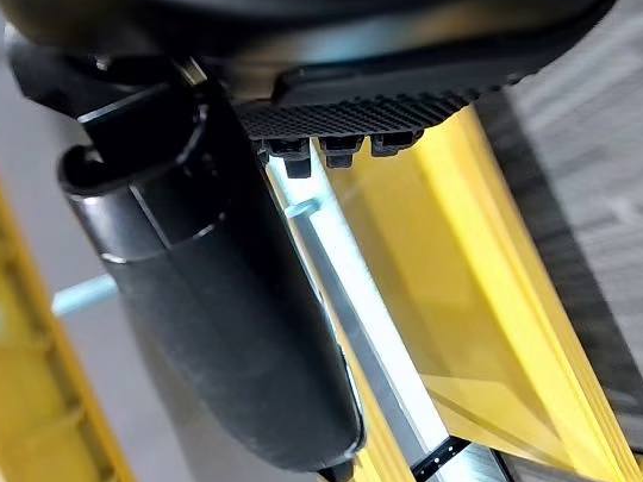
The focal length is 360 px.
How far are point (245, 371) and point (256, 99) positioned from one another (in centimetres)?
5.3

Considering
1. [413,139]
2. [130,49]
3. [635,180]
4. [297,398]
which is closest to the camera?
[130,49]

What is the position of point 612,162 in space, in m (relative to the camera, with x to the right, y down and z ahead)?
(0.500, -0.134, 0.647)

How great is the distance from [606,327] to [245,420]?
35.97 inches

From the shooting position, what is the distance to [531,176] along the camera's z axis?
776 millimetres

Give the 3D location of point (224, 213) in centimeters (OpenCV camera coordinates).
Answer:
(-1.6, -0.4, 5.8)

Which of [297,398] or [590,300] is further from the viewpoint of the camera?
[590,300]

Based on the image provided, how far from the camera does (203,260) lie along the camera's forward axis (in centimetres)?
5.9

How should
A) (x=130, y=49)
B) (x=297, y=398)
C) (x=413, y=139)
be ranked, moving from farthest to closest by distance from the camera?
1. (x=413, y=139)
2. (x=297, y=398)
3. (x=130, y=49)

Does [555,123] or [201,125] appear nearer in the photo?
[201,125]

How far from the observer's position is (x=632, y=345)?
0.72m

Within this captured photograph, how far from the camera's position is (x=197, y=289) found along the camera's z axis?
0.202ft

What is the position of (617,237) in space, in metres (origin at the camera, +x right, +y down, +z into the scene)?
(0.541, -0.005, 0.680)

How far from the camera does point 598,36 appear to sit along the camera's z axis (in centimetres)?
60.5

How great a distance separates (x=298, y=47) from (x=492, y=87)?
3.5 centimetres

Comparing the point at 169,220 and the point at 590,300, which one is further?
the point at 590,300

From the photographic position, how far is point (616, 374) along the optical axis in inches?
30.01

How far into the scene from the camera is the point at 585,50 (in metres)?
0.63

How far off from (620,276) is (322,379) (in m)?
0.84

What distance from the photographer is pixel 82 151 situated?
0.06 m

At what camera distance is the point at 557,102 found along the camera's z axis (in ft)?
2.26

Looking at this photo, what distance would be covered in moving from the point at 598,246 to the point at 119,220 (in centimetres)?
86.6

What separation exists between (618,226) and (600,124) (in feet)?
0.61
